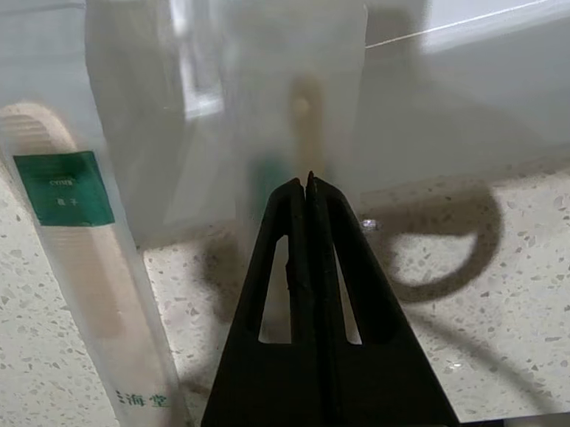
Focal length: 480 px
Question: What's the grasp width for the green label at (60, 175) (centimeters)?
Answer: Roughly 2.8 centimetres

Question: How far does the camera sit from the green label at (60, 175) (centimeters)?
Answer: Roughly 16.0 centimetres

